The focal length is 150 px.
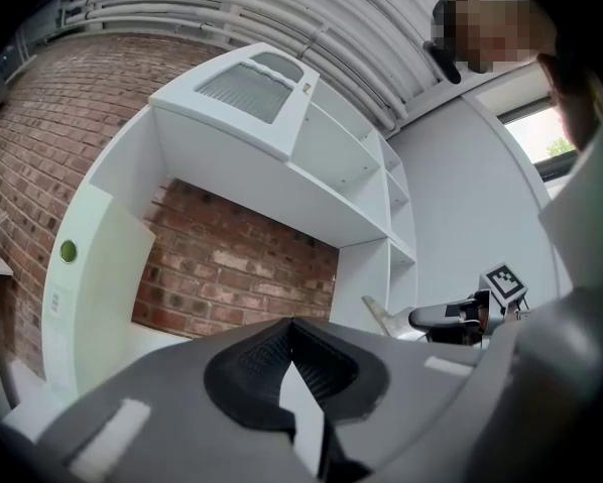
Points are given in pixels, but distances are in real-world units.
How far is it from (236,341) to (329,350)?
4.4 centimetres

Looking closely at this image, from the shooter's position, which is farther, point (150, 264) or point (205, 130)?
point (150, 264)

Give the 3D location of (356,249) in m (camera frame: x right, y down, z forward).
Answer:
(0.217, 0.031, 0.583)

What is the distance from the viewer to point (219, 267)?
1.486 feet

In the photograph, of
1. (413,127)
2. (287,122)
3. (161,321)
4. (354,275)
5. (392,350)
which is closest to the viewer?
(392,350)

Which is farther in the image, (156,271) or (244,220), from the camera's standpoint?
(244,220)

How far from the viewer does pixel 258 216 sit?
56.4 cm

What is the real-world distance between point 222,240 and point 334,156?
1.817 ft

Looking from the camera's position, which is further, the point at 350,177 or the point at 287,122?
the point at 350,177

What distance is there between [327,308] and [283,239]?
1.246 ft

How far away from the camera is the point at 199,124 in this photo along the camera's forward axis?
20.3 centimetres

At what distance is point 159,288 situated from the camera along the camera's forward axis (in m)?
0.34

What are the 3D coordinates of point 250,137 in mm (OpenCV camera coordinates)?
(-90, -190, 236)

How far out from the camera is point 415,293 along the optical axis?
22.03 inches

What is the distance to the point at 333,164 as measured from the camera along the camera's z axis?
2.078 feet

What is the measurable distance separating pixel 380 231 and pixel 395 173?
0.66 meters

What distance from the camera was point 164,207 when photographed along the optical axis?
378 millimetres

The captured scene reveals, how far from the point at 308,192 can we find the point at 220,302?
42.8 centimetres

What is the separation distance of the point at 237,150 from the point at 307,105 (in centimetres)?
26.4

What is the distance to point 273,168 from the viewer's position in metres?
0.30

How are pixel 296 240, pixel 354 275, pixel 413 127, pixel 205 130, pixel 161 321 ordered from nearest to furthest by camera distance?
pixel 205 130, pixel 161 321, pixel 354 275, pixel 296 240, pixel 413 127

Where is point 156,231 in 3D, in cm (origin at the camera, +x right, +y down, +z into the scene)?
(-44.7, -3.3, 35.6)

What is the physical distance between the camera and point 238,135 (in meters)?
0.23
